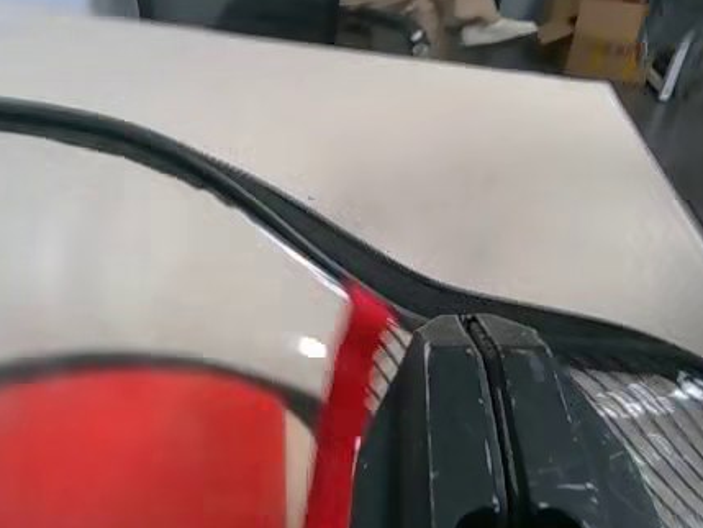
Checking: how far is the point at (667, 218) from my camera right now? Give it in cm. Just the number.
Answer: 42.9
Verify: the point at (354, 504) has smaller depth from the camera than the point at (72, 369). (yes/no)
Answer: Yes
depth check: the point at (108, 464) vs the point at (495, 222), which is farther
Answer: point at (495, 222)
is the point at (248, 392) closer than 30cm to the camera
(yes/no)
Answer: Yes
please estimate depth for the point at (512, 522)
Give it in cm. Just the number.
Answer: 5.9
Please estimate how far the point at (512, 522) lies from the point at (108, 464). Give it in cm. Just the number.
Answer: 20.3
